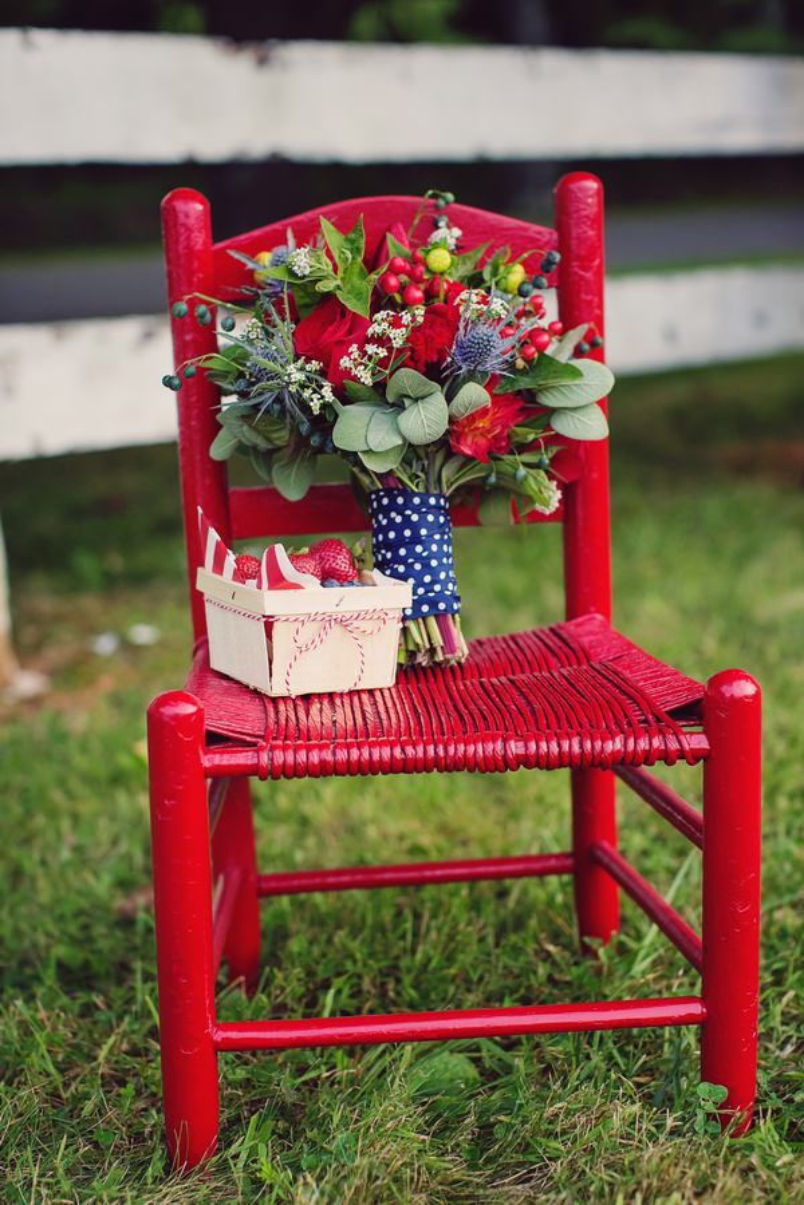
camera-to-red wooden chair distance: 1.2 m
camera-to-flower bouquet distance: 1.3 m
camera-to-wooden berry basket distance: 1.2 m
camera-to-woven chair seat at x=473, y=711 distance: 1.2 m
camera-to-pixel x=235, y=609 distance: 1.3 m
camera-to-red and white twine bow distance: 1.2 m
